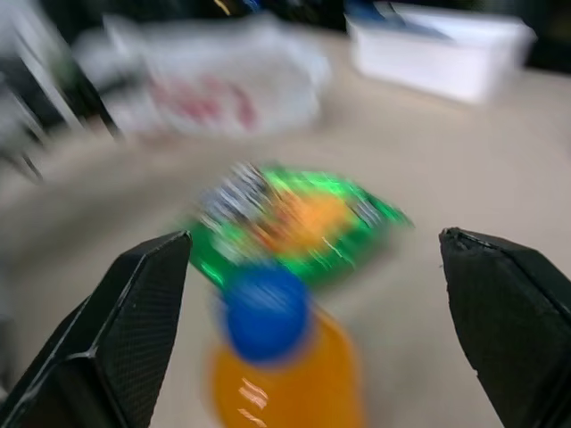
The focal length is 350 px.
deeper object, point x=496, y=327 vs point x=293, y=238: point x=293, y=238
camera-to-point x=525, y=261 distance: 71 millimeters
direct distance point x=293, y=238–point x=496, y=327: 177 millimeters
